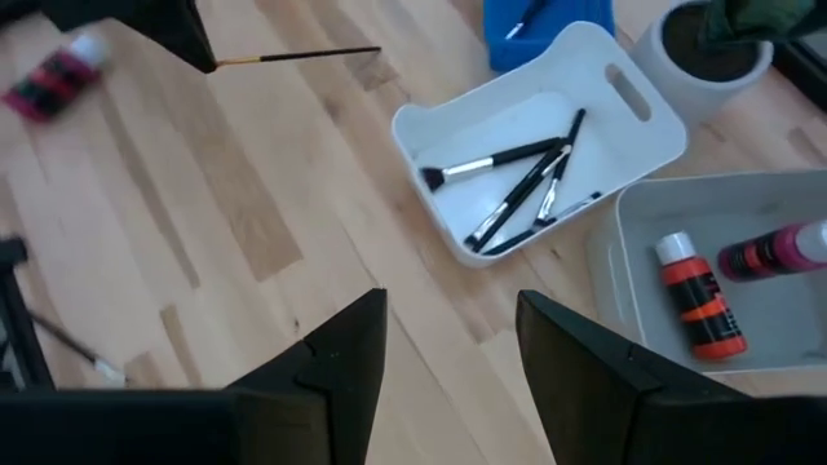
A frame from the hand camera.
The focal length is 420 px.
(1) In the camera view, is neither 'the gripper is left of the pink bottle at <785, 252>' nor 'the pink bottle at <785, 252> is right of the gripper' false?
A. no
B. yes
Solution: B. yes
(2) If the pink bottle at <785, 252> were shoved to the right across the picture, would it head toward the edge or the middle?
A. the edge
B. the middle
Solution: A. the edge
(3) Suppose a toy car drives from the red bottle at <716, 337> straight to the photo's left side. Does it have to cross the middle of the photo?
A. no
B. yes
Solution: B. yes
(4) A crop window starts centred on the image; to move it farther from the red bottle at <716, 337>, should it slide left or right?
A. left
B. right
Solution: A. left
